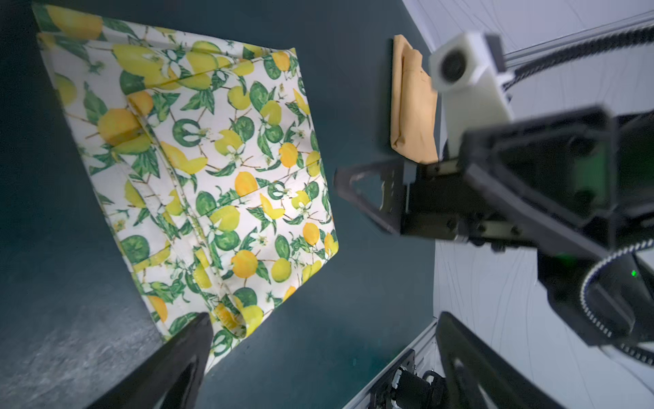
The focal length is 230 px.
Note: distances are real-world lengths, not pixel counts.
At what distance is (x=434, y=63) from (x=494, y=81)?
0.141 ft

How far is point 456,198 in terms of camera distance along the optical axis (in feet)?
0.570

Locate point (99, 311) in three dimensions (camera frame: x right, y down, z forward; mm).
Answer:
(-147, 68, 149)

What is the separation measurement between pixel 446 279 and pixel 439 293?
0.152 ft

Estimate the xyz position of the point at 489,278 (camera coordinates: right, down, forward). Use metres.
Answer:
(0.455, 0.201, 0.631)

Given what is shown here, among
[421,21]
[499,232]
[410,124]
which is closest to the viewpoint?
[499,232]

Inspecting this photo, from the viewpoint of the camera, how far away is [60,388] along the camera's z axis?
0.137 m

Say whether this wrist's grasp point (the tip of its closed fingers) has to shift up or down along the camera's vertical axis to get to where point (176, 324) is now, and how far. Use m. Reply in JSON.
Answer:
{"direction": "down", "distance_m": 0.041}

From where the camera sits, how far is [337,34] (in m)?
0.323

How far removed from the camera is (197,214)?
7.01 inches

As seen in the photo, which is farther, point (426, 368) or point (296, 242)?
point (426, 368)

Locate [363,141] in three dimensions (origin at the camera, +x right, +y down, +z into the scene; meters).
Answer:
(0.065, -0.090, 0.378)

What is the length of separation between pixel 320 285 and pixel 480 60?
270 millimetres

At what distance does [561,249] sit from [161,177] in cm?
23.5

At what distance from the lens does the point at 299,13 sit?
27.0 cm

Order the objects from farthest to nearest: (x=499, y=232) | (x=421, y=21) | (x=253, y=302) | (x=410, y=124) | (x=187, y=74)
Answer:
(x=421, y=21) > (x=410, y=124) > (x=253, y=302) > (x=187, y=74) > (x=499, y=232)

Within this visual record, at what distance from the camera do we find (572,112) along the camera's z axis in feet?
0.315

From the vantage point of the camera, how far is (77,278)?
0.465 ft

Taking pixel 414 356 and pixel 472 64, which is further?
pixel 414 356

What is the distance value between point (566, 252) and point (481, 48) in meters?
0.126

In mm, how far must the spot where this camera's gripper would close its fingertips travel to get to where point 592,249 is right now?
119

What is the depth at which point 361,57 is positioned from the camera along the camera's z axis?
36.7 centimetres

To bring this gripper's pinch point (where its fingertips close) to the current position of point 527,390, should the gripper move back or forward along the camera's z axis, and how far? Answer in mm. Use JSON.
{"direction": "back", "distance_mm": 35}

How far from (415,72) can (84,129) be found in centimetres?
47.9

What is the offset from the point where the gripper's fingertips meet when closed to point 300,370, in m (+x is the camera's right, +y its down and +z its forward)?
(-0.028, 0.147, 0.189)

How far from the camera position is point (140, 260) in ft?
0.530

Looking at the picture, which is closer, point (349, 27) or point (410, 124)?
point (349, 27)
